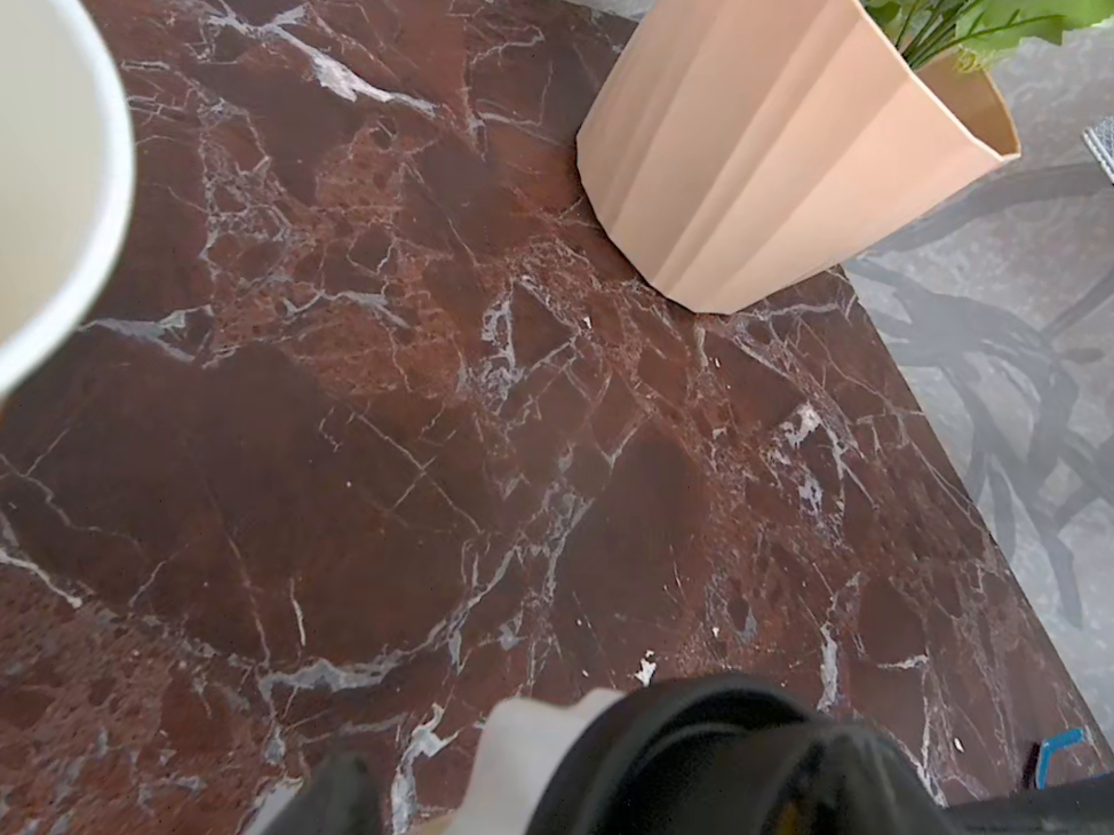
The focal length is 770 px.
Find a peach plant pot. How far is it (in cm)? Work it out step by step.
Position in the image: (769, 140)
Endpoints: (601, 220), (867, 17)
Apparent span = √((867 - 601)² + (220 - 17)²) = 335 px
Physical span ≈ 17.5 cm
Distance from the camera = focal length × physical span / apparent span = 770 × 17.5 / 335 = 40.2 cm
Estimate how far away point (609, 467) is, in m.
0.370
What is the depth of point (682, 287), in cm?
45.4
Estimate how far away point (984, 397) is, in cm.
67.5
